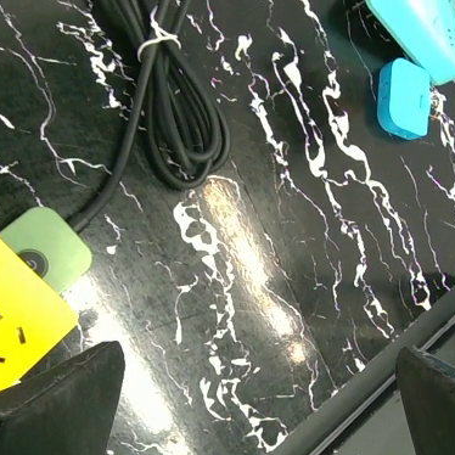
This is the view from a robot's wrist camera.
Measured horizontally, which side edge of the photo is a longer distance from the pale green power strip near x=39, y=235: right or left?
right
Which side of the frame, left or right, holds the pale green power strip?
left
